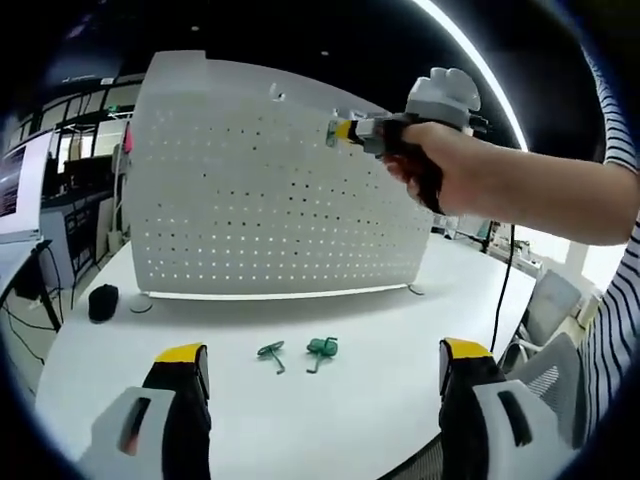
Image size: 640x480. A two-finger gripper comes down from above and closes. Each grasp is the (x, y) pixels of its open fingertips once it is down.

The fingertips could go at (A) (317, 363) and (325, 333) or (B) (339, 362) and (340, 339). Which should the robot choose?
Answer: A

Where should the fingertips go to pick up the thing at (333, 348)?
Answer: [[320, 364], [325, 334]]

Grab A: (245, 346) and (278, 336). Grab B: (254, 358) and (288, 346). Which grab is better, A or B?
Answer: B

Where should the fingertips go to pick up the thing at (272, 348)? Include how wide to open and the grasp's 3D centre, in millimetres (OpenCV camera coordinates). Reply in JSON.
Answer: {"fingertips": [[250, 356], [292, 349]], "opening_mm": 64, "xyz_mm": [-73, 154, 274]}

